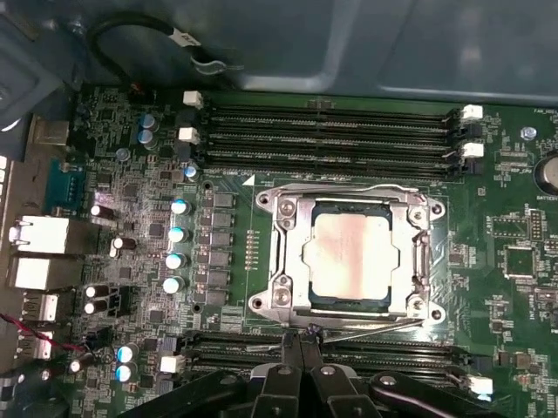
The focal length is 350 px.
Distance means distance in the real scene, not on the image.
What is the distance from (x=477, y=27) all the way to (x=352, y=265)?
11.8 cm

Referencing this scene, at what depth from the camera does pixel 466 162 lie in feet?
0.583

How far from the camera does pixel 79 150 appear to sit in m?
0.184

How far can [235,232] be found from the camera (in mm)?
190

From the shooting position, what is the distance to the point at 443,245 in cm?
18.7

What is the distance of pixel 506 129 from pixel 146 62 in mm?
202

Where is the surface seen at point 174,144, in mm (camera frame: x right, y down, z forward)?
(-59, -40, 197)

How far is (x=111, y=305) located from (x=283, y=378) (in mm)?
114

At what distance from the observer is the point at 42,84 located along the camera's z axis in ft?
0.475

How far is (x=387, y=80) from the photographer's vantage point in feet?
0.603

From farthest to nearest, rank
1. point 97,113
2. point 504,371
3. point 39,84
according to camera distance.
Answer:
point 97,113 → point 504,371 → point 39,84

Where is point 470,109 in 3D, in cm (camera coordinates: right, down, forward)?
(10.0, -5.4, 17.8)

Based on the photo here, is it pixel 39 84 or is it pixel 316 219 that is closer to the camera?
pixel 39 84

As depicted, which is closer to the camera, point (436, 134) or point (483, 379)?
point (483, 379)

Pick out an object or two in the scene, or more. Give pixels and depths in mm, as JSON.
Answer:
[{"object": "cpu", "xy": [350, 259], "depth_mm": 179}]

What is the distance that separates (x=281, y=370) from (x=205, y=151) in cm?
11.8

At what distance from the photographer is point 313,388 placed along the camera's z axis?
0.338ft

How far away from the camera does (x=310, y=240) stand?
0.182m
